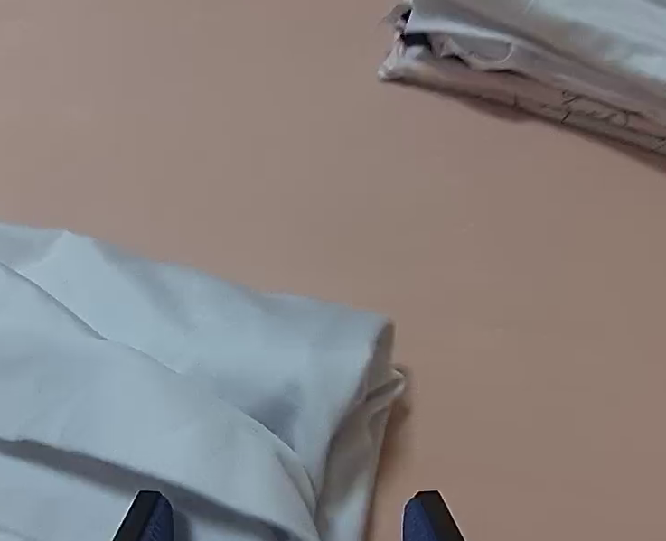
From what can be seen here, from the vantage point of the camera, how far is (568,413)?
0.651 ft

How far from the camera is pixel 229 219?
0.846 ft

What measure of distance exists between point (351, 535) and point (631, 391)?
136 mm

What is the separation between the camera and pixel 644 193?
29.3cm

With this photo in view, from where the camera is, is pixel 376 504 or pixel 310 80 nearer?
pixel 376 504

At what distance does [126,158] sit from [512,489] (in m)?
0.251

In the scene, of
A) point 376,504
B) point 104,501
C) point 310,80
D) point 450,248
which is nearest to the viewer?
point 104,501

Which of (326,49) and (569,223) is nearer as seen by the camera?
(569,223)

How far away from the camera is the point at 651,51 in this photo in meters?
0.292

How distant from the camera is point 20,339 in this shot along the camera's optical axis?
13.6 cm

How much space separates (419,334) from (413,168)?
4.19 inches

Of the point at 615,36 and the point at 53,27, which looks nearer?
the point at 615,36

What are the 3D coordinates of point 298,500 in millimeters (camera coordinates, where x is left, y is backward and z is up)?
(7, -117, -51)

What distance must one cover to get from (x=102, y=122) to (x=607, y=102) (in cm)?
32.0

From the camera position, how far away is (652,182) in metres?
0.302

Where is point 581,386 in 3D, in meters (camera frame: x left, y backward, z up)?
(-0.101, -0.206, -0.043)

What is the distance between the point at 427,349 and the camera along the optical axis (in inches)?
8.45

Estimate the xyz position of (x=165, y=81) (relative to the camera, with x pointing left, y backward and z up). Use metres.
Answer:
(0.109, -0.348, 0.130)

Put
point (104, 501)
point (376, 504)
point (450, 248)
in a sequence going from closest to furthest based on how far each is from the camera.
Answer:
point (104, 501)
point (376, 504)
point (450, 248)

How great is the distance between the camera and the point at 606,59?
30.2 centimetres

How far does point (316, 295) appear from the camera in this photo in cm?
22.9

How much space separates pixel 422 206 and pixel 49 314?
182 mm

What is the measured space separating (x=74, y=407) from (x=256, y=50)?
322 mm
